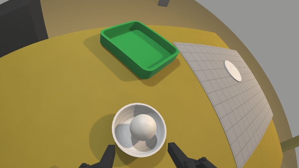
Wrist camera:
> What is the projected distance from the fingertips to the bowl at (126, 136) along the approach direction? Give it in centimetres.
6
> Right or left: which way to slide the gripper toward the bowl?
left
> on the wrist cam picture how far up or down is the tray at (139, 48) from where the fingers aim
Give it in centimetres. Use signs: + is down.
-17
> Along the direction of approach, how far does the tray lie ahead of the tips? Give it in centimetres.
18
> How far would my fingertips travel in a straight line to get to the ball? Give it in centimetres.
3
